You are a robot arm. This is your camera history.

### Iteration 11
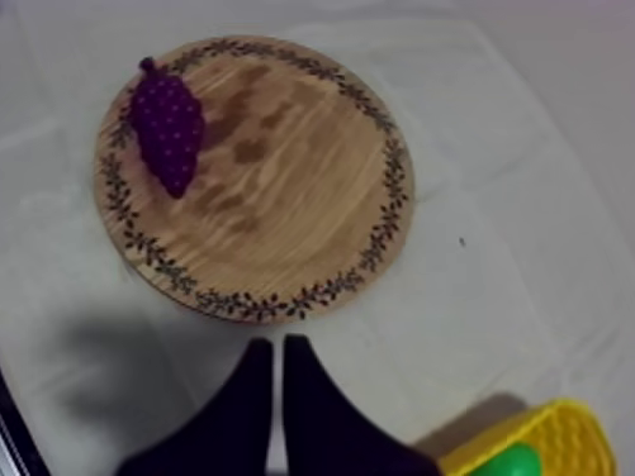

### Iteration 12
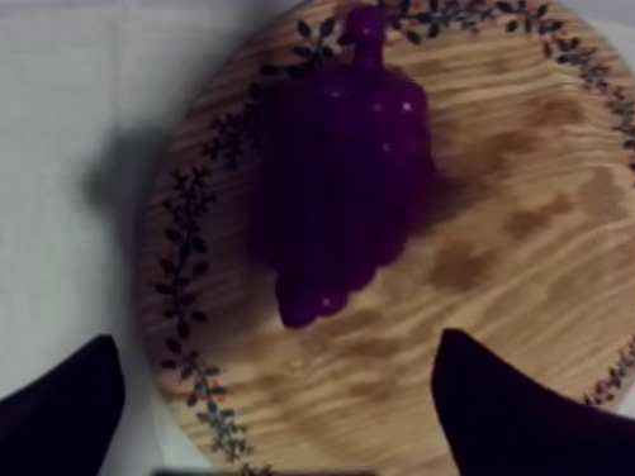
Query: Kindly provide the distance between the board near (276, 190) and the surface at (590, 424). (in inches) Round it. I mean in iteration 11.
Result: 14
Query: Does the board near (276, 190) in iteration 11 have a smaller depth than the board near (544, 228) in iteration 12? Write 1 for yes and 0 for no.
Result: 0
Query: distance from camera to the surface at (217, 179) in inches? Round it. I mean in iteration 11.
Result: 17
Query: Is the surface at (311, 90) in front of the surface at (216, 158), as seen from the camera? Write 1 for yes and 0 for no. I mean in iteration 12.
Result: 1
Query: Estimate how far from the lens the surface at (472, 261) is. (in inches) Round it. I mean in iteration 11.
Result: 19
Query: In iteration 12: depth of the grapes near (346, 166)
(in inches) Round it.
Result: 7
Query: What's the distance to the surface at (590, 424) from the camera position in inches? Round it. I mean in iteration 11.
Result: 14
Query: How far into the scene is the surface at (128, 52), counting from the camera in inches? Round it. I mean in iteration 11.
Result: 18
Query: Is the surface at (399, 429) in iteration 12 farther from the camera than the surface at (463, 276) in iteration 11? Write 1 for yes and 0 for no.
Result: 0
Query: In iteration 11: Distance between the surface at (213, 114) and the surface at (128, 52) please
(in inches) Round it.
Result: 5
